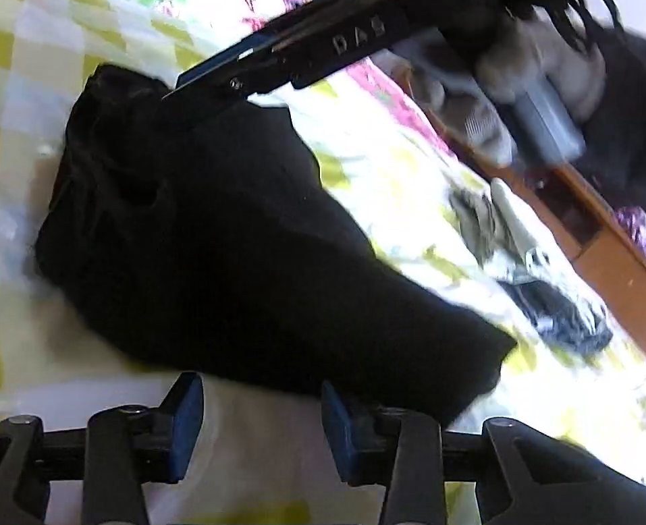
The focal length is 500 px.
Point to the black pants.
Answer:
[231, 239]

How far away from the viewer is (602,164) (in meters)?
0.290

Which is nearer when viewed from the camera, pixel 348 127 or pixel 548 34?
pixel 548 34

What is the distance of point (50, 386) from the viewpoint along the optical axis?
154mm

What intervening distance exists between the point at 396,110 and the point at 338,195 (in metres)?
0.634

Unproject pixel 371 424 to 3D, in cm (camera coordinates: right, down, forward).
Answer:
(1.1, 3.4, 10.1)

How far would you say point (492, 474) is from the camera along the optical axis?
81mm

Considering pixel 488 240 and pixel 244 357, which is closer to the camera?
pixel 244 357

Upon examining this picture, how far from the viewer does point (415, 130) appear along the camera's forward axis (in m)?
1.000

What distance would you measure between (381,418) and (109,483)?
0.057m

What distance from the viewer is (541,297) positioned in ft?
1.974

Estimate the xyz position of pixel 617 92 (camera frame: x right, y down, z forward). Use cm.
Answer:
(18.4, -10.3, 25.8)

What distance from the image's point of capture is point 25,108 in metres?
0.258

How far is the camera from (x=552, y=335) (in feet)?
1.985

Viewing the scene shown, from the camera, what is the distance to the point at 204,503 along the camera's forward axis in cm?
15.9

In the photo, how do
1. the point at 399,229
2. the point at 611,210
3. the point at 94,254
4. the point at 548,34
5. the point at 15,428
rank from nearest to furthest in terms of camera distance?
the point at 15,428, the point at 94,254, the point at 548,34, the point at 399,229, the point at 611,210

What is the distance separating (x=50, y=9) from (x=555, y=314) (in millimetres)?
654

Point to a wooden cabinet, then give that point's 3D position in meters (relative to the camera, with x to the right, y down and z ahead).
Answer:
(616, 265), at (0.908, 0.007, 1.355)

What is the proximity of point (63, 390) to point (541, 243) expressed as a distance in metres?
0.595
